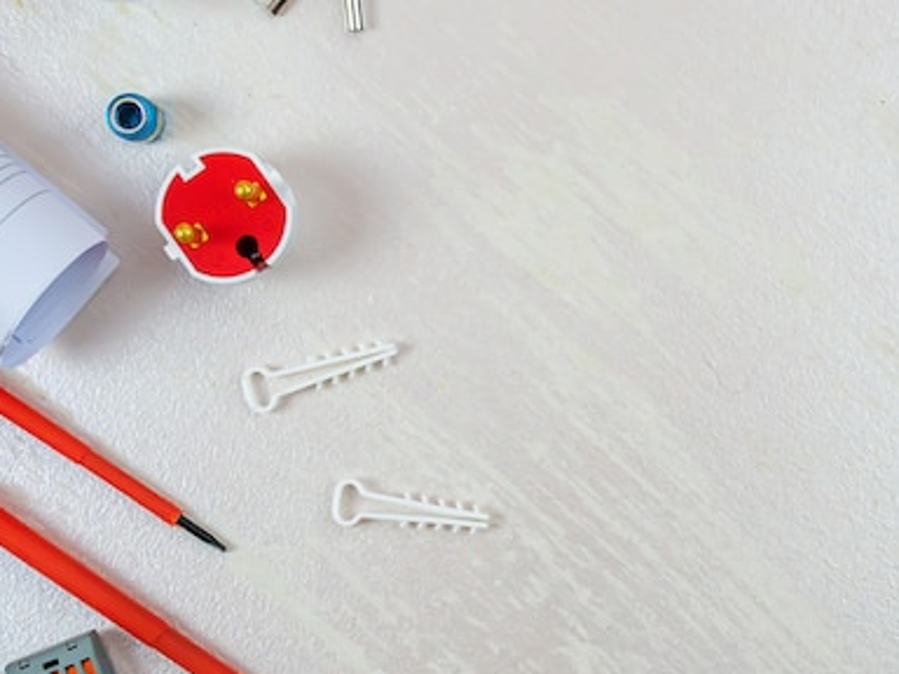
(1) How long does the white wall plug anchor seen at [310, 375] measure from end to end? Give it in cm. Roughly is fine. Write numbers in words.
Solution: Four centimetres.
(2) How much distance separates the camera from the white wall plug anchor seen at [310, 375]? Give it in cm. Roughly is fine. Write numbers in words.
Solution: Forty-six centimetres.
